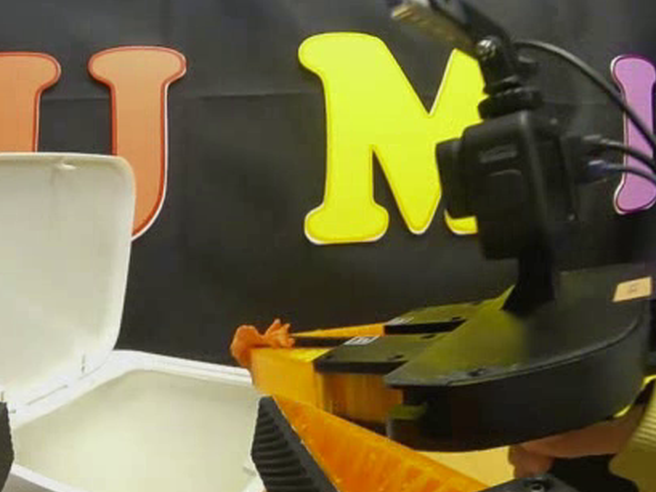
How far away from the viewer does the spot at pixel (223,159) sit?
58.7 centimeters

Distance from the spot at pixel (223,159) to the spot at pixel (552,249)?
46.4 centimeters

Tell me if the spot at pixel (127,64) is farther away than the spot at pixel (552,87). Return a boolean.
false

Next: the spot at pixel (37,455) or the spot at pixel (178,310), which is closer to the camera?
the spot at pixel (37,455)

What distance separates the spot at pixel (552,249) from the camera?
19.1 centimeters

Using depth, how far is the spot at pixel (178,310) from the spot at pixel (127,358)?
21.5 centimeters

